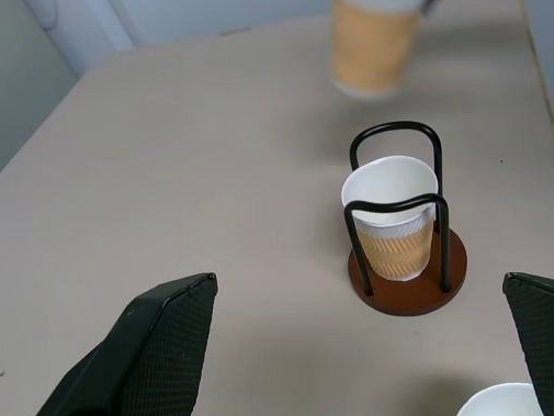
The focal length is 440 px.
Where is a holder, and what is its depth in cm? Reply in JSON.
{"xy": [417, 296], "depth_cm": 34.9}
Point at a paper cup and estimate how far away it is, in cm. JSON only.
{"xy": [395, 239], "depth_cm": 30.6}
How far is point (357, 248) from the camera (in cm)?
31.3
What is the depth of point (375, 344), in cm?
34.2
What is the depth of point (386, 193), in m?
0.330
